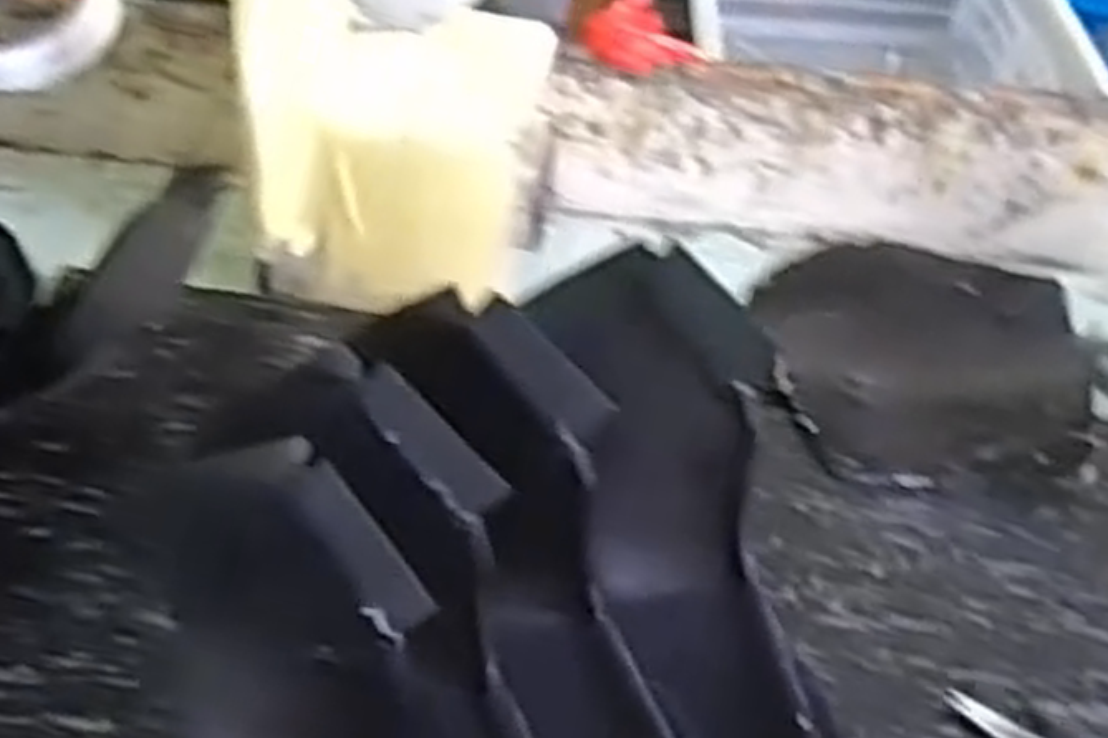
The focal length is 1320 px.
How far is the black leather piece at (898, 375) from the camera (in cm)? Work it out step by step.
Edges: (778, 360), (1092, 360)
True span: about 14.5 cm
Span in the image = 1092 - 778 = 314 px
Depth = focal length * true span / span in the image = 1320 * 14.5 / 314 = 61.0 cm
